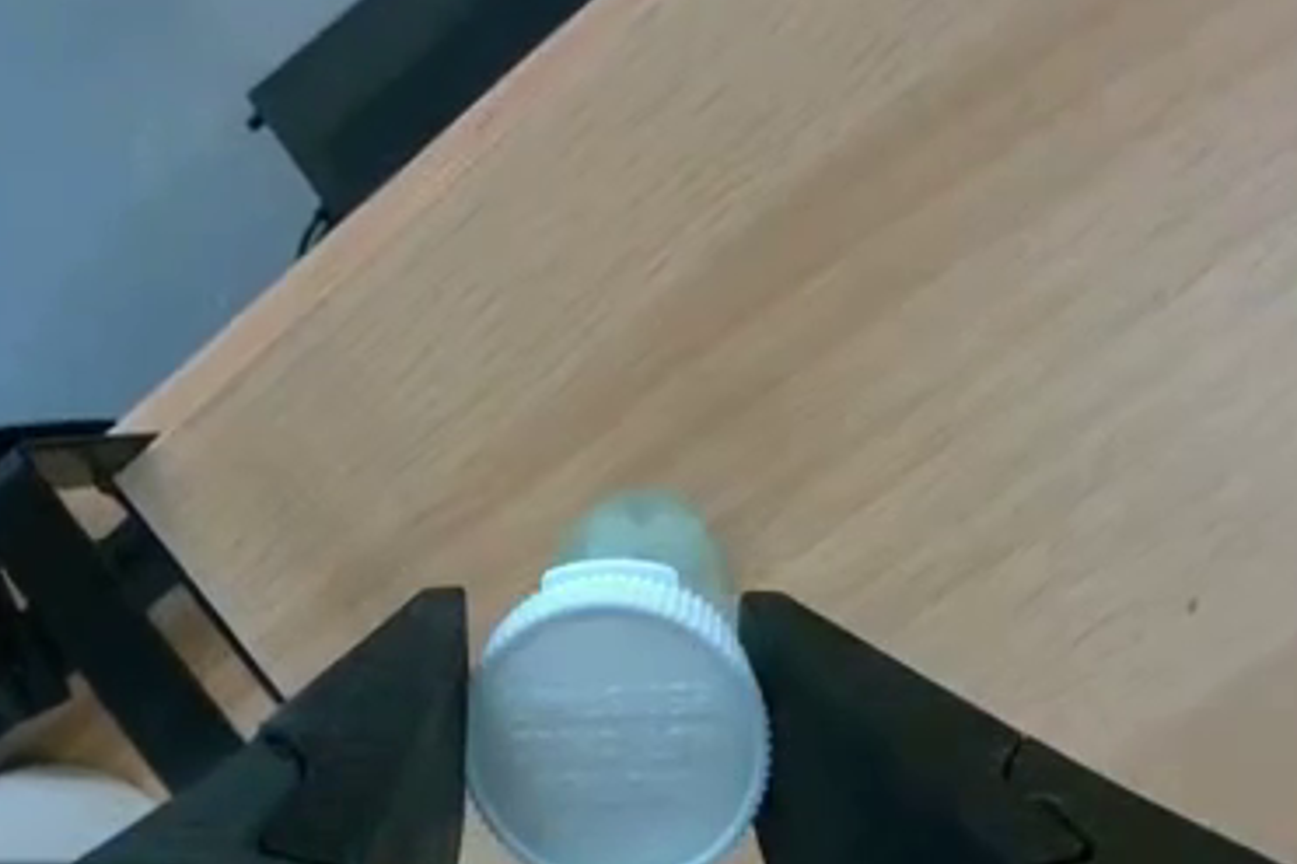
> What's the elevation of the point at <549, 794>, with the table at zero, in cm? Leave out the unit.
6.2
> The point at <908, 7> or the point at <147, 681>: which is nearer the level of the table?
point at <908, 7>
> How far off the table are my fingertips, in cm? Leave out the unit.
4.5
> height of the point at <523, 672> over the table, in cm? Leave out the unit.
6.2
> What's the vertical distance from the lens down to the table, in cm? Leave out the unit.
15.3
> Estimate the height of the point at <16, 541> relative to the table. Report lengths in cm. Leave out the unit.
3.1
